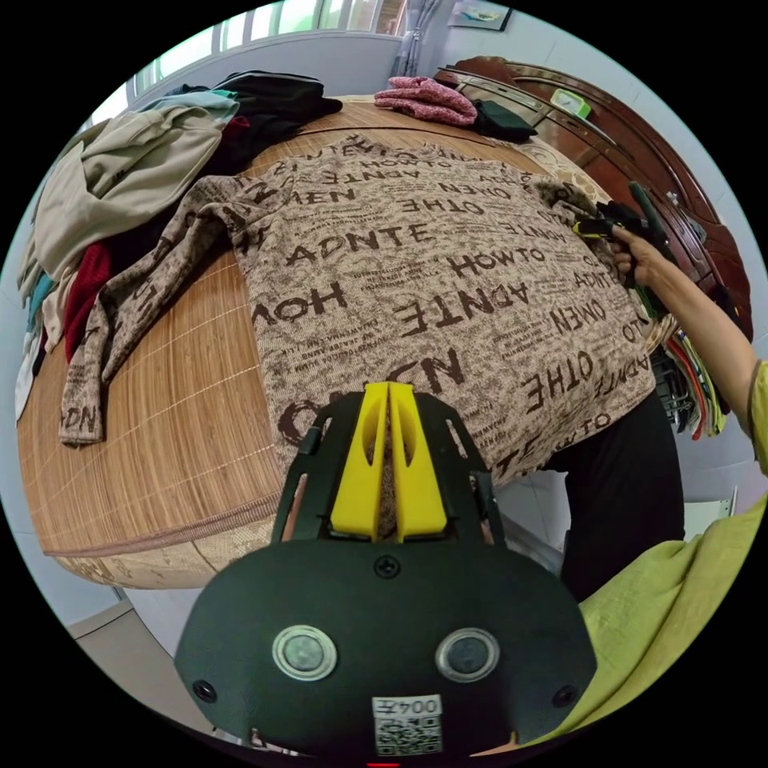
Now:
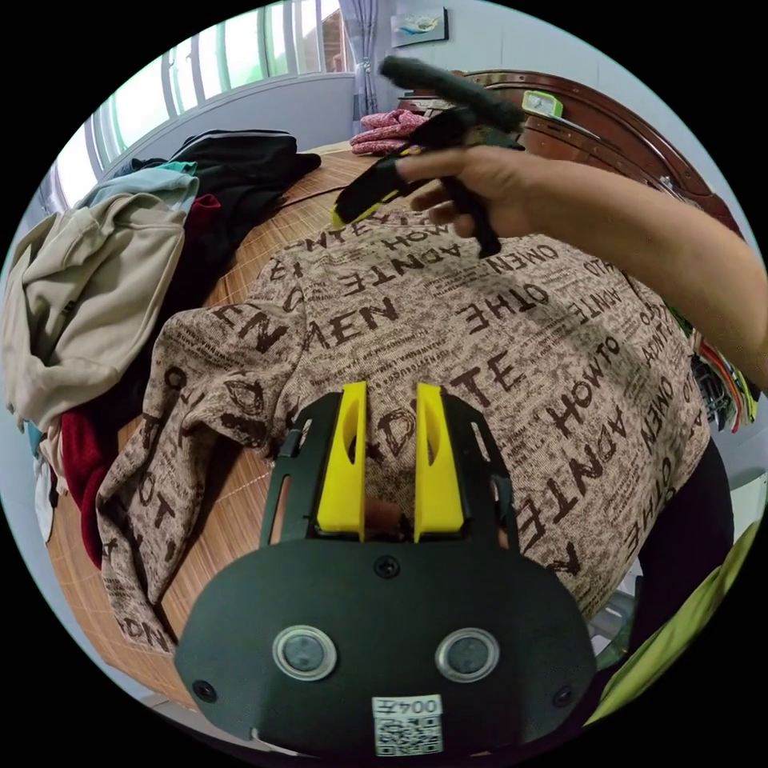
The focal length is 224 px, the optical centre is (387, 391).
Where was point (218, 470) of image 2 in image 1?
[201, 266]
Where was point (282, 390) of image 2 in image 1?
[262, 217]
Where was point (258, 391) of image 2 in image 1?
[248, 211]
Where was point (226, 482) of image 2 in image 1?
[204, 272]
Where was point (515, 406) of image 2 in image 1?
[417, 250]
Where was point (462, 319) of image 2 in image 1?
[398, 205]
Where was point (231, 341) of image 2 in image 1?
[239, 195]
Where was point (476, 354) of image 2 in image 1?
[399, 222]
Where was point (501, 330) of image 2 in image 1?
[426, 215]
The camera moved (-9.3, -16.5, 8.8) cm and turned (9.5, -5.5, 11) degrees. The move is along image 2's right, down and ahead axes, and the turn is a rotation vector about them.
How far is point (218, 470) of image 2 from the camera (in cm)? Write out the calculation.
Same point in image 1: (201, 266)
Lens distortion: too large to triangulate
Depth by eye ≈ 18.3 cm
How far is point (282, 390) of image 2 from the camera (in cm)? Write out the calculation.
Same point in image 1: (262, 217)
Lens distortion: too large to triangulate
Depth by eye ≈ 19.4 cm
